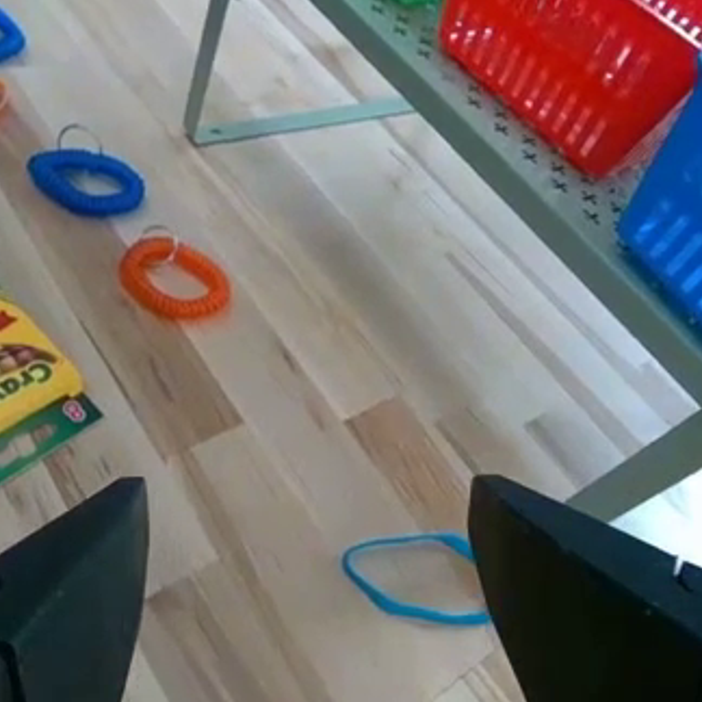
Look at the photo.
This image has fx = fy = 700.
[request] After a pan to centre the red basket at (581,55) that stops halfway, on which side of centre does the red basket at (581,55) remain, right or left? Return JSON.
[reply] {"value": "right"}
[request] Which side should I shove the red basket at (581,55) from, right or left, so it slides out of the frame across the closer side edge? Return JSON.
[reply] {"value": "left"}
